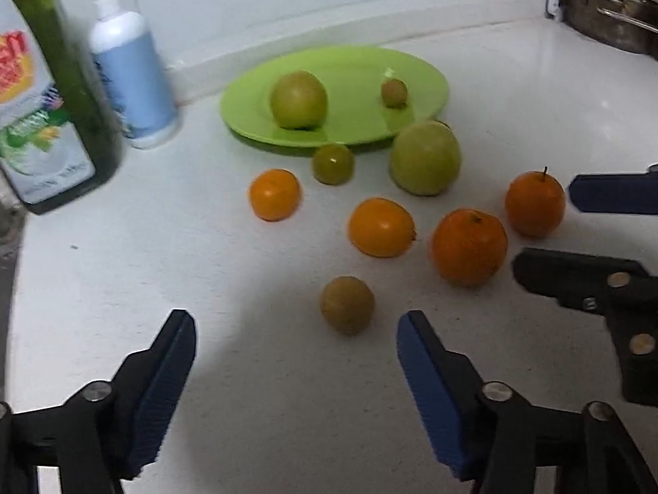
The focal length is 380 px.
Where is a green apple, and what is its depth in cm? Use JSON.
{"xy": [298, 98], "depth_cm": 29.5}
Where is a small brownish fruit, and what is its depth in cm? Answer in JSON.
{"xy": [346, 305], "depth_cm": 17.5}
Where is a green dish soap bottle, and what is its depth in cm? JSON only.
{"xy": [27, 94], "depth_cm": 23.8}
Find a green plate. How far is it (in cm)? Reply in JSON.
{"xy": [351, 79], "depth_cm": 39.0}
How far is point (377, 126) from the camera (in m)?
0.31
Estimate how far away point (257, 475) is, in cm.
13.9
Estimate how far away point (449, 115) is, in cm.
32.4
